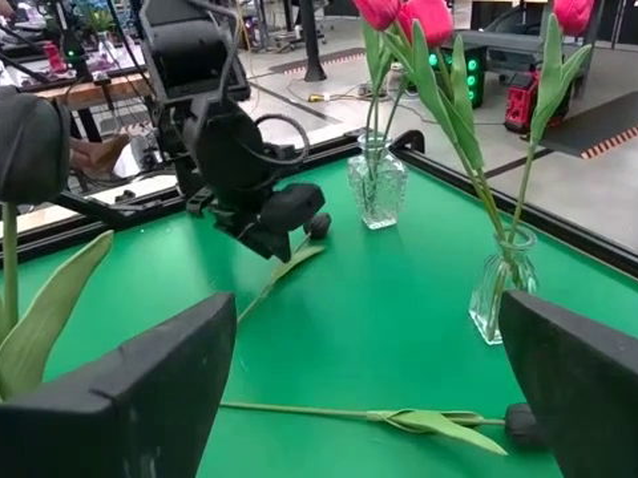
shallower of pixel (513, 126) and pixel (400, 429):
Pixel (400, 429).
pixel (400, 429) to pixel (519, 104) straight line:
3.324 m.
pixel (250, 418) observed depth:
0.403 m.
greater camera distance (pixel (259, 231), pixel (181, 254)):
Pixel (181, 254).
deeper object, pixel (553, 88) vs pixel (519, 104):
Pixel (519, 104).
